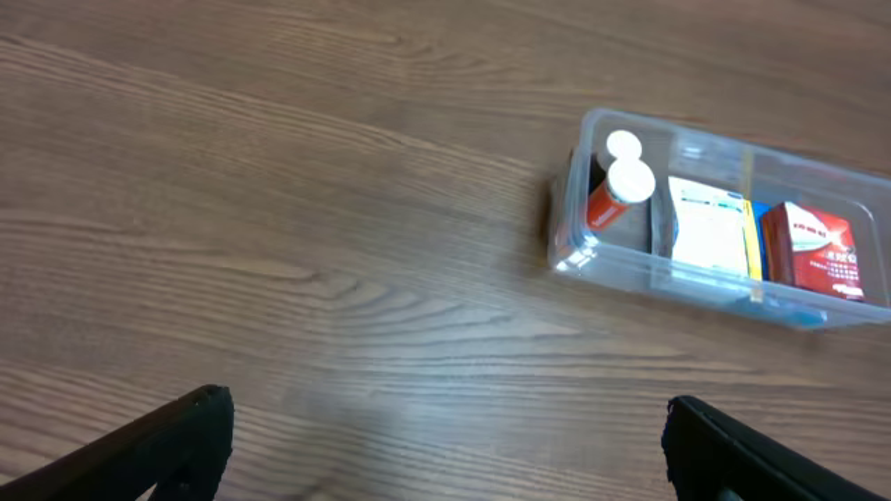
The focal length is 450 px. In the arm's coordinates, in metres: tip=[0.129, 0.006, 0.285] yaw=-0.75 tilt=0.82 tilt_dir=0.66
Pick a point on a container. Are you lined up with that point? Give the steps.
Container: pixel (604, 258)
Where the gripper would land if lowered straight down: (384, 413)
Gap right in the picture ≈ 0.169 m
Gap up in the picture ≈ 0.121 m
Picture right, in the arm's axes = (cos(yaw), sin(yaw)) = (cos(-0.75), sin(-0.75)) = (0.732, -0.682)
Picture up, in the arm's axes = (-sin(yaw), cos(yaw)) = (0.682, 0.732)
Move = gap right × picture right + gap up × picture up = 0.169 × (0.732, -0.682) + 0.121 × (0.682, 0.732) = (0.206, -0.027) m
Goal = tip + move = (0.129, 0.006) + (0.206, -0.027) = (0.335, -0.021) m
Distance to move = √(0.206² + (-0.027)²) = 0.208 m
Lined up (within 0.02 m)? 0.208 ≥ 0.02, so no
